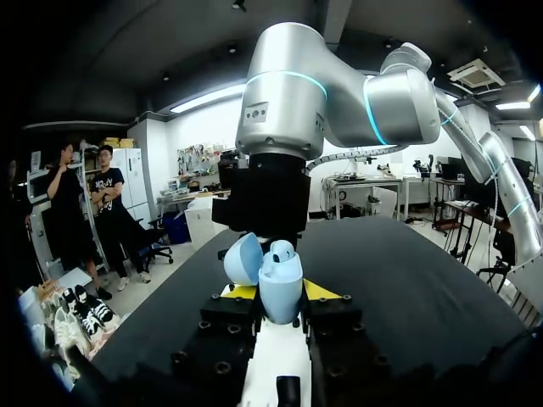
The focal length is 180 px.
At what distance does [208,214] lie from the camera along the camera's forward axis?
6.809 ft

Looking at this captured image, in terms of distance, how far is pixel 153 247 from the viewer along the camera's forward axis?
85.03 inches

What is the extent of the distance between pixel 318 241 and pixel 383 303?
28.7 centimetres

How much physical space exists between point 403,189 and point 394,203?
1.469 feet

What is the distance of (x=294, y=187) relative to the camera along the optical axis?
16.8cm

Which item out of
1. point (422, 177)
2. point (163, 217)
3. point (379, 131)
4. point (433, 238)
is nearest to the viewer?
point (379, 131)

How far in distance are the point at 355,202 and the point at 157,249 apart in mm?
3274

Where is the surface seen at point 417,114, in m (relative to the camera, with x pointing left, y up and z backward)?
(-0.138, 0.103, -0.126)

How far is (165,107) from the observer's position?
8.280 feet

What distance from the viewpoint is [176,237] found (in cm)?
264.9

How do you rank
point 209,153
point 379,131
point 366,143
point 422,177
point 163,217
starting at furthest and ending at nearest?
point 209,153
point 163,217
point 422,177
point 366,143
point 379,131

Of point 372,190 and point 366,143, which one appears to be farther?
point 372,190

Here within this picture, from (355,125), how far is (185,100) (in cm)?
368.0

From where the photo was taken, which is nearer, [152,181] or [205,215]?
[205,215]

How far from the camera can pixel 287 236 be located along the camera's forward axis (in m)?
0.185

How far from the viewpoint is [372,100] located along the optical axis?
0.152m

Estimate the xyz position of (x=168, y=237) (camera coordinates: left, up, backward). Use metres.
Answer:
(2.028, -0.427, -2.659)

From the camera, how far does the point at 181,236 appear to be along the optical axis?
2.667 metres

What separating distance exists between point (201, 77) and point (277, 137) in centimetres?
356.9

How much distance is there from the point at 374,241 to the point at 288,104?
43.1 centimetres

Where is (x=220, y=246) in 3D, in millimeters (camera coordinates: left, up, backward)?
(203, -105, -540)

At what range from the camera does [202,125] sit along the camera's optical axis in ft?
9.901

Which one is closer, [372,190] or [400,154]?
[400,154]
